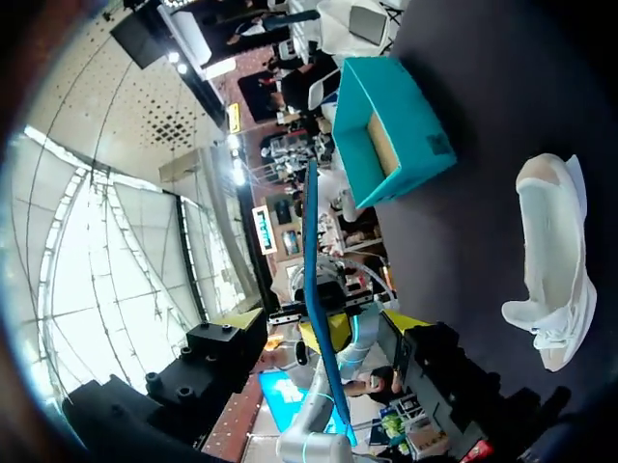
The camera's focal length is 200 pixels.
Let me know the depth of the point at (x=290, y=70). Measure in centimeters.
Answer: 274.9
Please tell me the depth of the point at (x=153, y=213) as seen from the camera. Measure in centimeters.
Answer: 411.3
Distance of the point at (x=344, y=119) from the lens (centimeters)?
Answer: 58.1
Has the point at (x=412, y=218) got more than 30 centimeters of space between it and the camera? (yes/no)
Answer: Yes.
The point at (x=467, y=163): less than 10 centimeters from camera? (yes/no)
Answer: No.
